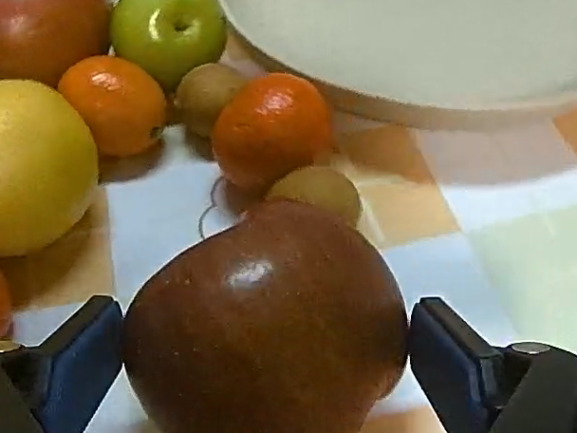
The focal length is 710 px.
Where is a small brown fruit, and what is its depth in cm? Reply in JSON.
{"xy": [207, 87], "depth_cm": 25.0}
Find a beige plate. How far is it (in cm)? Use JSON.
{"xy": [429, 1], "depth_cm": 31.4}
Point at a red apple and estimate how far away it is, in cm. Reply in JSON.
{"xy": [33, 14], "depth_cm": 25.0}
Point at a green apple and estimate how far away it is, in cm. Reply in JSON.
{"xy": [165, 23], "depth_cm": 25.9}
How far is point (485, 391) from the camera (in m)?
0.10
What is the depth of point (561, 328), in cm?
19.2
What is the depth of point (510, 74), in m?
0.27
